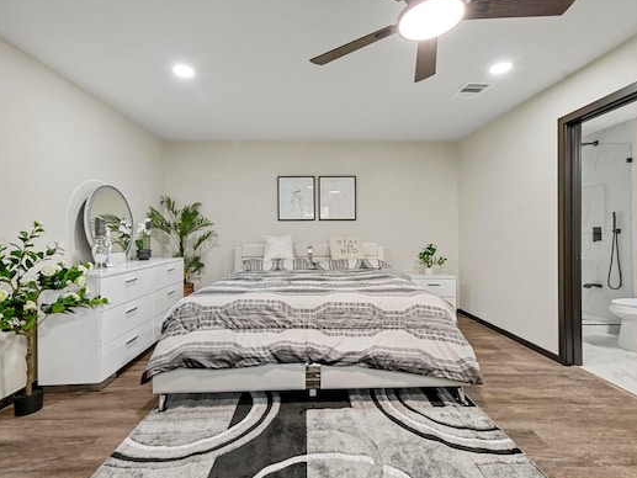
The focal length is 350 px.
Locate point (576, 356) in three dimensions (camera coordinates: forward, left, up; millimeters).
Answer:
(2992, -2169, -992)

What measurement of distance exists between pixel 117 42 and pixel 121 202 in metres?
1.74

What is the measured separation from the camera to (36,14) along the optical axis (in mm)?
2016

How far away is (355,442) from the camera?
184cm

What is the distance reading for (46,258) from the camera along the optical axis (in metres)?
2.59

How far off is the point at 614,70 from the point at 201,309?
11.1 ft

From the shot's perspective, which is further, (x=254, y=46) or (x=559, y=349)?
(x=559, y=349)

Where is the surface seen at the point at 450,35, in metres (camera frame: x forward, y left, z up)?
(2.31, -0.87, 1.34)

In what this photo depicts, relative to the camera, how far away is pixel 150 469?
1633mm

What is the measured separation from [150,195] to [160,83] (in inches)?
72.2

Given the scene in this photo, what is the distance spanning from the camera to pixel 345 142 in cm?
492

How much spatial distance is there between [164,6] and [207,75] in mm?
859

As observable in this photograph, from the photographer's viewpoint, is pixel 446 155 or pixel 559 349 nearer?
pixel 559 349

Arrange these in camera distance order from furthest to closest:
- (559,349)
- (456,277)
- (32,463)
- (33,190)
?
(456,277)
(559,349)
(33,190)
(32,463)

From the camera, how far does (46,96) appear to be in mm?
2664

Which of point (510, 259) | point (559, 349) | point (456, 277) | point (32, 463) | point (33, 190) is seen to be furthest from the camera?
point (456, 277)

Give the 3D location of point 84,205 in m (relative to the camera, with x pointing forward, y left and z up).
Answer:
(3.09, 2.11, 0.31)

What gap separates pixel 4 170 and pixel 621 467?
3928 millimetres

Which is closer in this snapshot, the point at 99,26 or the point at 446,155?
the point at 99,26

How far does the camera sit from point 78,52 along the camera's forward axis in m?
2.44

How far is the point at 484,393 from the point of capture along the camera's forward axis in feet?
8.06

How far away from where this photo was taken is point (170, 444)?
6.01 ft

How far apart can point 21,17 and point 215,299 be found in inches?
82.6
